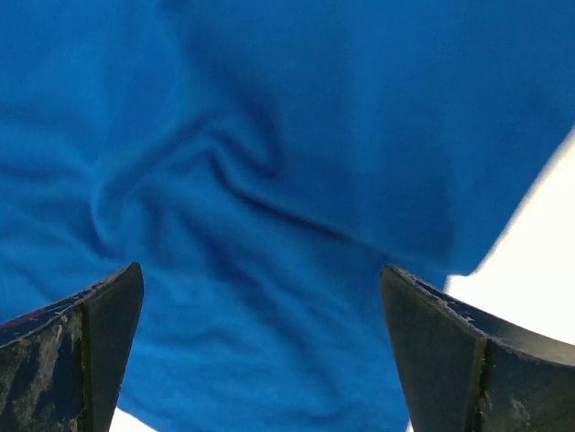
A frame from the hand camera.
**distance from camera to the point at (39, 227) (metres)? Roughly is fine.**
0.23 m

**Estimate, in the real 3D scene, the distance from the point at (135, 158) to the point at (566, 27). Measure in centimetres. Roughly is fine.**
19 cm

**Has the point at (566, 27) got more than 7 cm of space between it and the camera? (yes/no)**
yes

